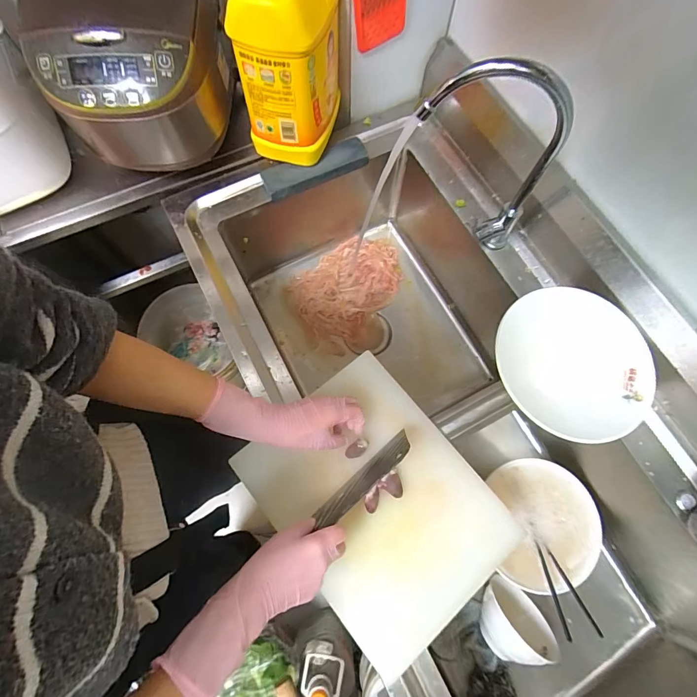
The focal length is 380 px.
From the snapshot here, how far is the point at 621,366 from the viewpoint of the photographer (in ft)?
1.894

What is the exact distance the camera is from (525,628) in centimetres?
66.8

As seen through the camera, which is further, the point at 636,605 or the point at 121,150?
the point at 636,605

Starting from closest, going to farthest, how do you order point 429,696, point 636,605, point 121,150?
point 429,696, point 121,150, point 636,605

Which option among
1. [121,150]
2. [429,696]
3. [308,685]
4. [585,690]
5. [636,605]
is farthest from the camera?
[308,685]

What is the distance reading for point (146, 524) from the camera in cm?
37.2

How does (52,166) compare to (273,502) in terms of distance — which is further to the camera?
(52,166)

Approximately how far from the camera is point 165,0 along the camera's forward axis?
0.582 m

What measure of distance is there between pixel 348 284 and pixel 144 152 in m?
0.477

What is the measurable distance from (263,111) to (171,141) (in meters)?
0.155

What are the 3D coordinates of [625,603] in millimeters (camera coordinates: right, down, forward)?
(549, 506, 745)

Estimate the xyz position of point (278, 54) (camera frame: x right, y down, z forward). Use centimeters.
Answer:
(-9.7, -40.8, 52.0)

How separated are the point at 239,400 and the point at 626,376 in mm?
567

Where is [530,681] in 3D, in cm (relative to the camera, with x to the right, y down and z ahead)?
(34.2, 62.8, 70.7)

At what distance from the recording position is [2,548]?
0.195 m

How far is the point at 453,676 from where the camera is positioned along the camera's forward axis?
67.5 cm

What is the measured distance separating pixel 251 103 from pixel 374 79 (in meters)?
0.281

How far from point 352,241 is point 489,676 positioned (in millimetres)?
935

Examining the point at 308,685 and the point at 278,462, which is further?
the point at 308,685

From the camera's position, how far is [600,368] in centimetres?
57.9

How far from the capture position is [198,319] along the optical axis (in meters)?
1.166

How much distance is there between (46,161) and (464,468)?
82.1 centimetres

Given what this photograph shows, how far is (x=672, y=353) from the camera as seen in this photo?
22.64 inches
